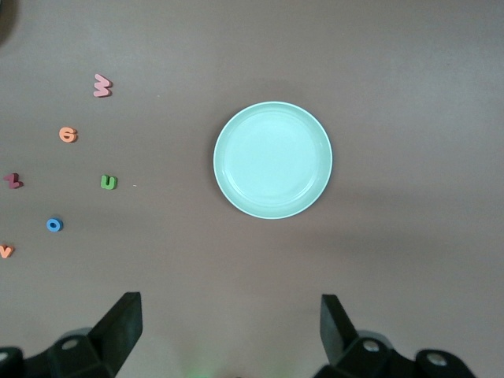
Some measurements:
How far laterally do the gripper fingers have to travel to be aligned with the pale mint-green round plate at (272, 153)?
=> 5 centimeters right
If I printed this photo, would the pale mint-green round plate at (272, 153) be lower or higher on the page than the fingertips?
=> higher
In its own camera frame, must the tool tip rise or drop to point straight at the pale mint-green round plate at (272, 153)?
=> up
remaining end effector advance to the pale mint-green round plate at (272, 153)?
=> ~37 centimeters
